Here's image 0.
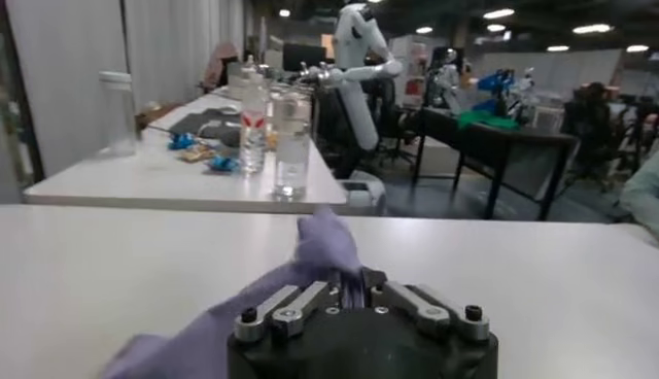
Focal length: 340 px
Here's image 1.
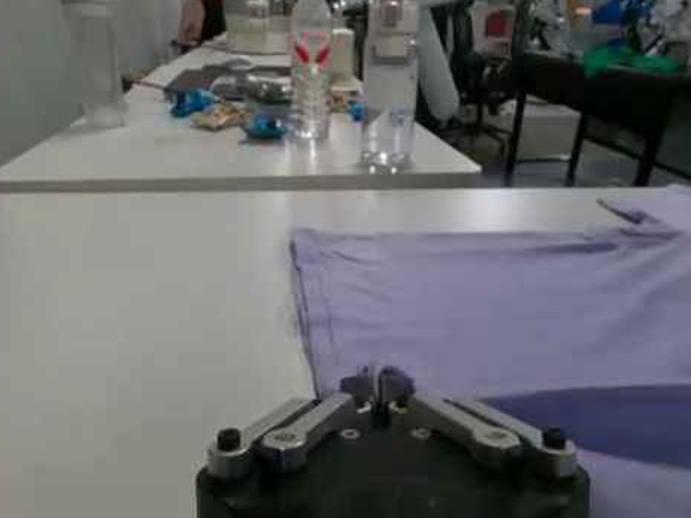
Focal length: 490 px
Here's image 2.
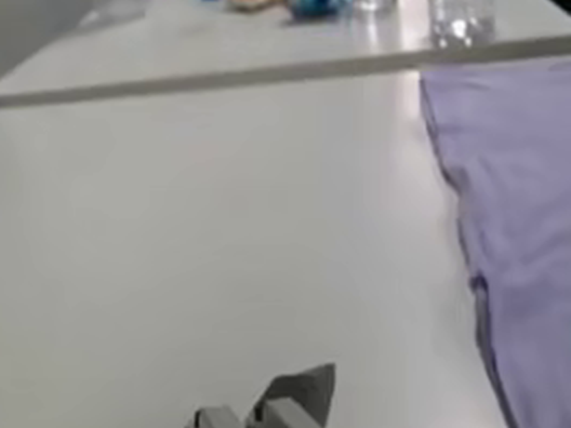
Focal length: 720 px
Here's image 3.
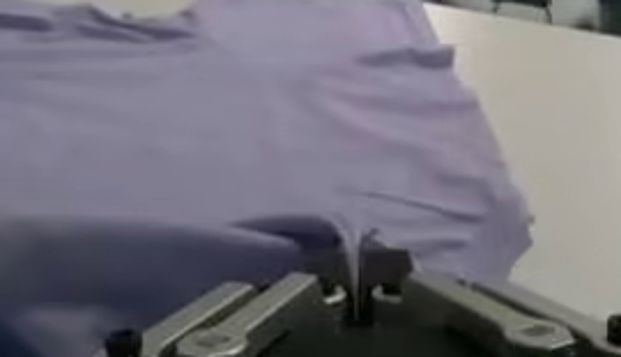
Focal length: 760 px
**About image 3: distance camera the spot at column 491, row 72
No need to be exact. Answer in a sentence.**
In camera coordinates, the spot at column 491, row 72 has a depth of 48 centimetres.

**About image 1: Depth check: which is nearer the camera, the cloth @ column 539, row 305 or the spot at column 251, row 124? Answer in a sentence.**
Between the cloth @ column 539, row 305 and the spot at column 251, row 124, the lens is nearest to the cloth @ column 539, row 305.

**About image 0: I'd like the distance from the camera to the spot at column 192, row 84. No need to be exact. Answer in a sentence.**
The scene depth at the spot at column 192, row 84 is 455 centimetres.

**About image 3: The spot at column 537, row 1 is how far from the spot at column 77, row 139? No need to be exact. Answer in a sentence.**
The 3D distance between the spot at column 77, row 139 and the spot at column 537, row 1 comes to 201 centimetres.

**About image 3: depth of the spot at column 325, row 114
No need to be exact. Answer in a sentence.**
The distance from the camera to the spot at column 325, row 114 is 42 centimetres.

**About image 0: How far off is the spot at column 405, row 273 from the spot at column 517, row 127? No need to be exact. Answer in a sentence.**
The segment joining the spot at column 517, row 127 and the spot at column 405, row 273 has a length of 243 centimetres.

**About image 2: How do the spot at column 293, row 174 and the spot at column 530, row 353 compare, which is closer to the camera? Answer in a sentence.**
Looking at the spot at column 293, row 174 and the spot at column 530, row 353, the camera sits closer to the spot at column 530, row 353.

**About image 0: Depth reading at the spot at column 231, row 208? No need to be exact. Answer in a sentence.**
The distance between the camera and the spot at column 231, row 208 comes out to 65 centimetres.

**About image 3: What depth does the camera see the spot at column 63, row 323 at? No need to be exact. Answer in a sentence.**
From where the picture was taken, the spot at column 63, row 323 is about 27 centimetres away.

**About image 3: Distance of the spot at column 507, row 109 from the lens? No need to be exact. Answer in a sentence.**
The spot at column 507, row 109 has a depth from the camera of 44 centimetres.

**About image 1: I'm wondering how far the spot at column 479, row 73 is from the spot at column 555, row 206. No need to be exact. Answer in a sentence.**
The actual distance between the spot at column 555, row 206 and the spot at column 479, row 73 is close to 341 centimetres.

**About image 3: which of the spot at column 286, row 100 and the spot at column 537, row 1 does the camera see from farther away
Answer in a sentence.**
Between the spot at column 537, row 1 and the spot at column 286, row 100, the one that lies farther from the camera is the spot at column 537, row 1.

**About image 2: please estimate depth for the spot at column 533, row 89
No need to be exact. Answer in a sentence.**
Looking through the camera, the spot at column 533, row 89 is about 55 centimetres away.

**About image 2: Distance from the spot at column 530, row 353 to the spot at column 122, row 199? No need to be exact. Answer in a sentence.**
Taking depth into account, the spot at column 122, row 199 and the spot at column 530, row 353 are 30 centimetres apart.

